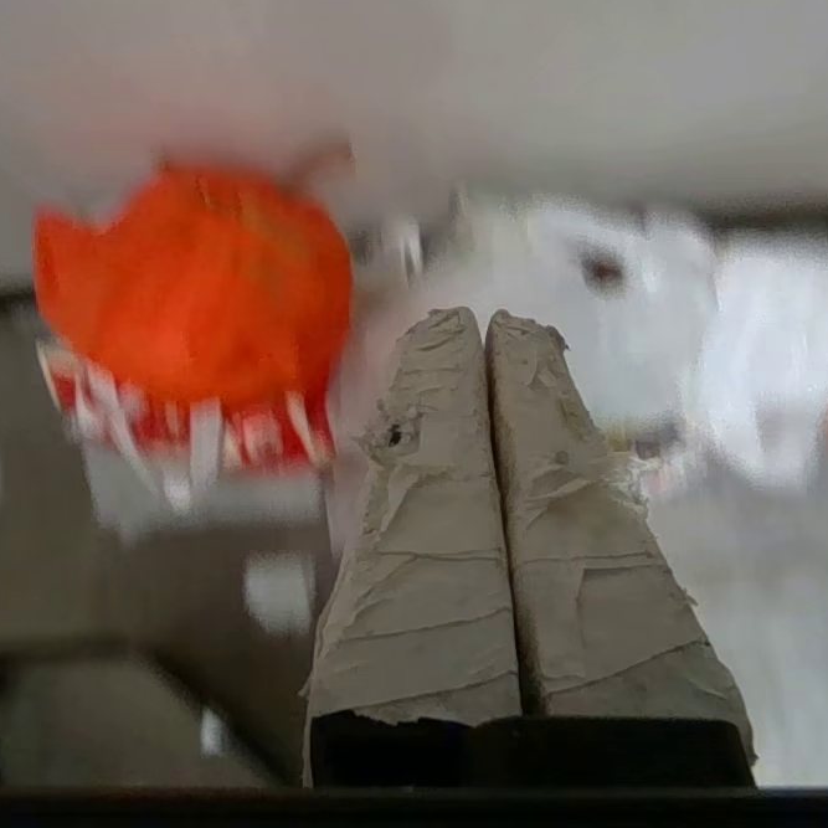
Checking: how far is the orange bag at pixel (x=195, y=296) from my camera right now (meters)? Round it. Approximately 0.60 meters.
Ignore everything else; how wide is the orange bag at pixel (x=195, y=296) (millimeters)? Approximately 241 millimeters.
